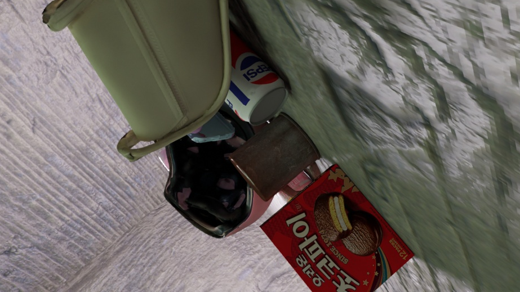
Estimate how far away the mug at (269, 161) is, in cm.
76.4
